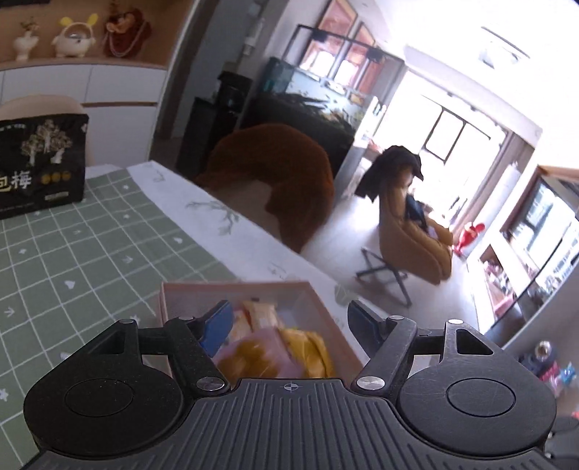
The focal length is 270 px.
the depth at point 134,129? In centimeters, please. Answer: 112.4 cm
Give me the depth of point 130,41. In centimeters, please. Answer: 98.0 cm
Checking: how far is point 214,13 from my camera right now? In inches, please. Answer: 83.8 in
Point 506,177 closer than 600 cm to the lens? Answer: yes
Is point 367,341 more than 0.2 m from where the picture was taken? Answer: no
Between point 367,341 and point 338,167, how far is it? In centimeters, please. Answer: 192.2 cm
